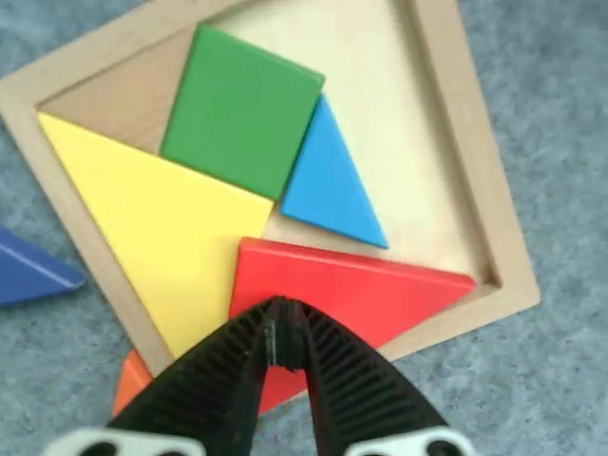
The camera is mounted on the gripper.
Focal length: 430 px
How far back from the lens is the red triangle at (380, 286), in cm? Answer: 12.1 centimetres
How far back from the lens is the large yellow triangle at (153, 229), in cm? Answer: 11.8 centimetres
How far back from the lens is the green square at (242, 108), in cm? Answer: 10.8 centimetres
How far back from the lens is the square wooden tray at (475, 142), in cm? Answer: 11.2 centimetres
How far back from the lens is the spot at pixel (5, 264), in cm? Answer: 12.2 centimetres
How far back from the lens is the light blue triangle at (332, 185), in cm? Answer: 11.4 centimetres
